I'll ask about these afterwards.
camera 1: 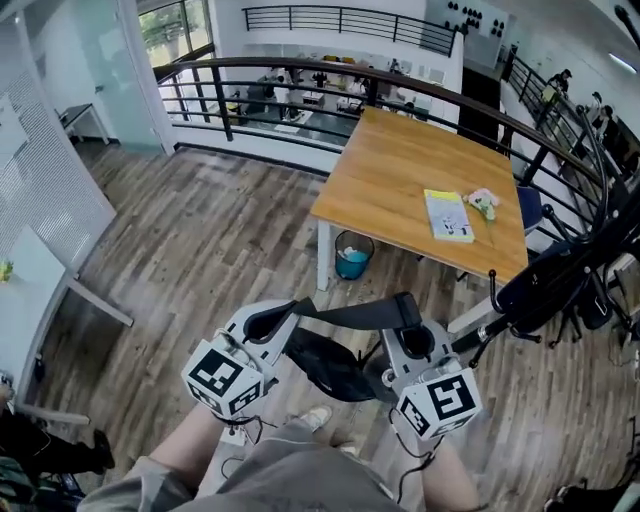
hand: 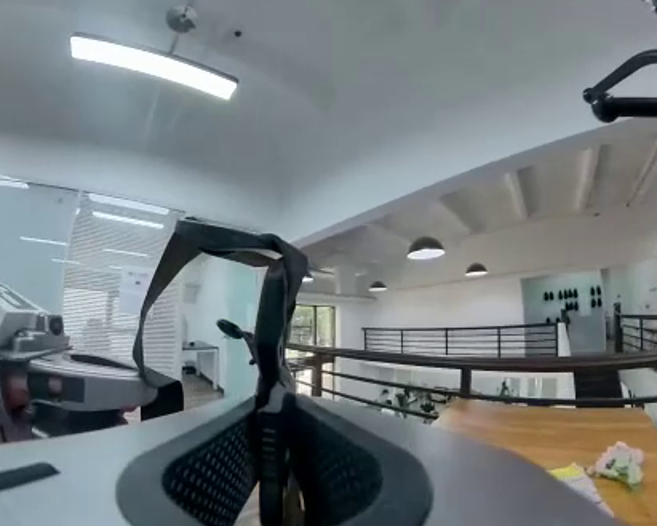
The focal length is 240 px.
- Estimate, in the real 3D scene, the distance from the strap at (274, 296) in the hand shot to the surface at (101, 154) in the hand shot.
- Around 3.06 meters.
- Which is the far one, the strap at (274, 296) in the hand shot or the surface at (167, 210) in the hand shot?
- The surface at (167, 210) in the hand shot is farther.
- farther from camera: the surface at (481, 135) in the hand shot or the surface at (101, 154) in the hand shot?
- The farther one is the surface at (101, 154) in the hand shot.
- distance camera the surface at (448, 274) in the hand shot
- Roughly 5.46 meters from the viewpoint.
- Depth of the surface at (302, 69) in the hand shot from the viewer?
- It's 2.06 meters away.
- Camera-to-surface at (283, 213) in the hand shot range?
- Roughly 3.00 meters.
